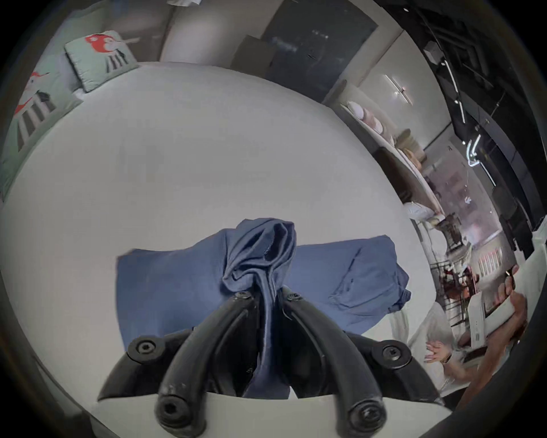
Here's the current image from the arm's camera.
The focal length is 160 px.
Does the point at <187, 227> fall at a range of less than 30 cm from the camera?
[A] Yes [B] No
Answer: A
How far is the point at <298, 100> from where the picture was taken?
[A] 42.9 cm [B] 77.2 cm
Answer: B
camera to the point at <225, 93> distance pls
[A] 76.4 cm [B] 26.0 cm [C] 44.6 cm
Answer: C
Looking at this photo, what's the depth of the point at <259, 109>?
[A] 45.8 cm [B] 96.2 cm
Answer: A
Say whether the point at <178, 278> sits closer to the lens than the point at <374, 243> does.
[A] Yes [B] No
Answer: A
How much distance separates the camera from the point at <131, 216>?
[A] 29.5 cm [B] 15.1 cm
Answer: B
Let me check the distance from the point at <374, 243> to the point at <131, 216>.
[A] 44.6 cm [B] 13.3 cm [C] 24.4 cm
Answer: A
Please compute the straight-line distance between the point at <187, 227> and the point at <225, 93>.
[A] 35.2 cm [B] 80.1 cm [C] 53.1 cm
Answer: C
